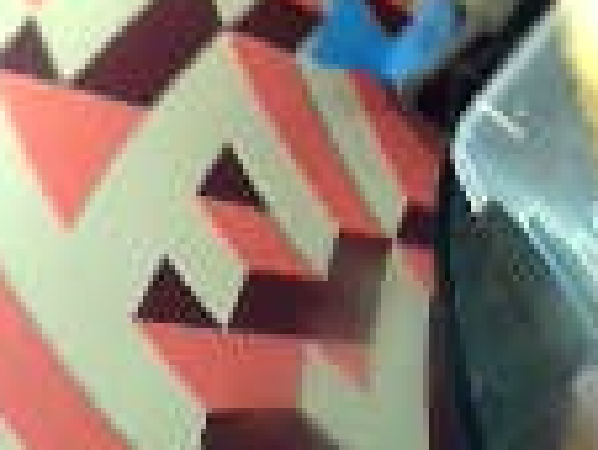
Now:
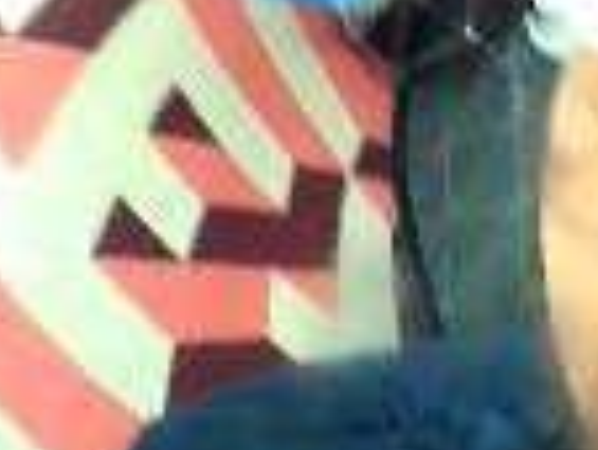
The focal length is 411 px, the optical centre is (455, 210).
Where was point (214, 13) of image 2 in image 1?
[270, 74]
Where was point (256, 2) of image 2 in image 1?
[313, 65]
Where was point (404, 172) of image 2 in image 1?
[446, 242]
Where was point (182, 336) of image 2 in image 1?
[219, 404]
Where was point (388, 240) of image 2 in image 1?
[426, 311]
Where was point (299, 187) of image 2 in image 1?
[342, 255]
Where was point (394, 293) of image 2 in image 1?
[427, 368]
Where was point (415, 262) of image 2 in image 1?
[450, 335]
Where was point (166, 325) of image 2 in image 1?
[204, 393]
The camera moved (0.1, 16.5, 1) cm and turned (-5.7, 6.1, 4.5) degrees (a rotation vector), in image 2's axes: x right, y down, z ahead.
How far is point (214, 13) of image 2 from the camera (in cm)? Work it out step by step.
Match in image 1: (270, 74)
Lens distortion: too large to triangulate
Depth ~ 153.1 cm
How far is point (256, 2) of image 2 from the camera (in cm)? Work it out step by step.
Match in image 1: (313, 65)
Lens distortion: too large to triangulate
Depth ~ 173.3 cm
